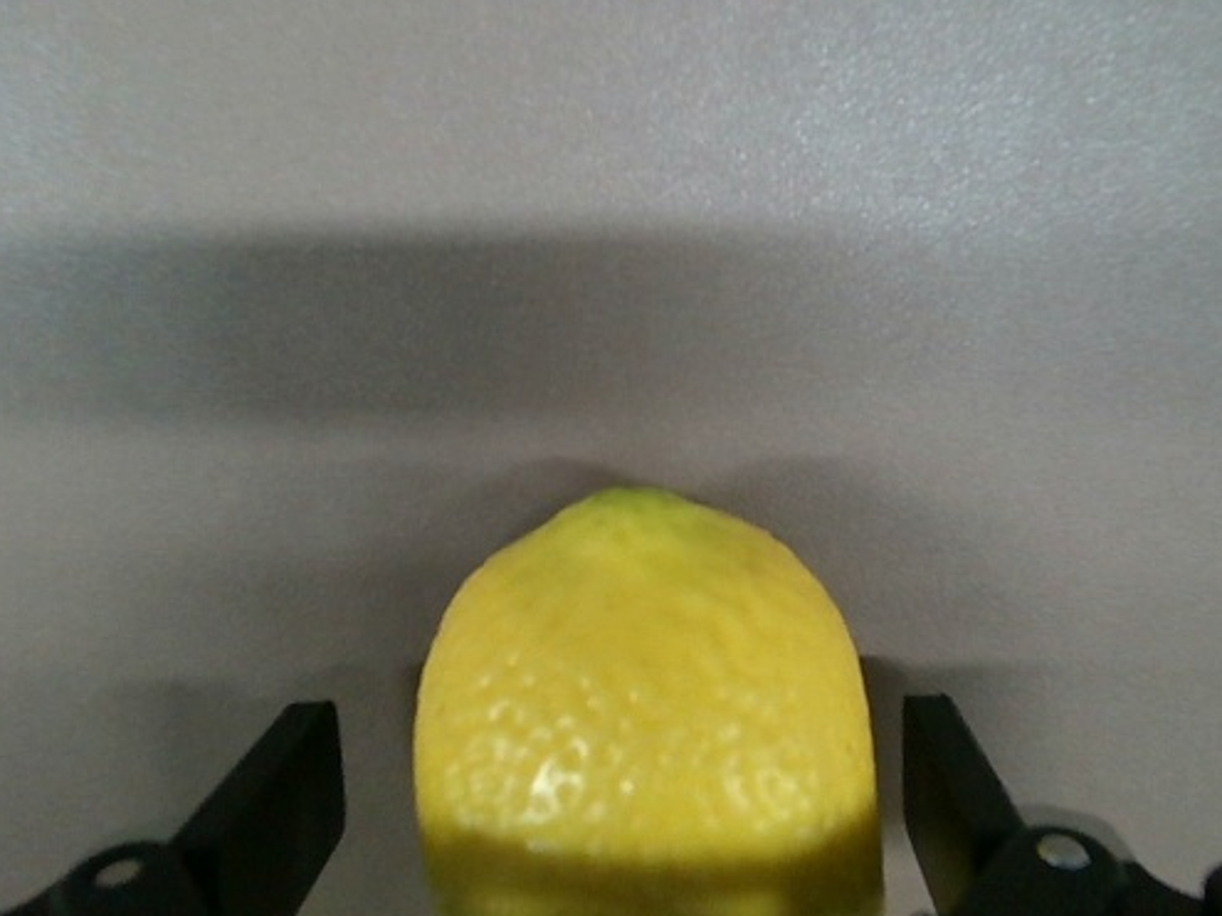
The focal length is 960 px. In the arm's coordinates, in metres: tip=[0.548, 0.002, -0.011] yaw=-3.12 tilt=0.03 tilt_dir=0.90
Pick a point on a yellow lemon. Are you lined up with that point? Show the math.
Yellow lemon: pixel (645, 719)
Spot straight below the gripper: (624, 712)
Offset right in the picture ≈ 0.007 m
Offset up in the picture ≈ 0.028 m
Picture right, in the arm's axes = (cos(yaw), sin(yaw)) = (cos(-3.12), sin(-3.12)) = (-1.000, -0.022)
Picture up, in the arm's axes = (-sin(yaw), cos(yaw)) = (0.022, -1.000)
Move = offset right · picture right + offset up · picture up = 0.007 · (-1.000, -0.022) + 0.028 · (0.022, -1.000) = (-0.006, -0.028) m
New position = tip + move = (0.548, 0.002) + (-0.006, -0.028) = (0.542, -0.026) m
Distance to move = √((-0.006)² + (-0.028)²) = 0.029 m
Lined up (within 0.02 m)? 0.029 ≥ 0.02, so no
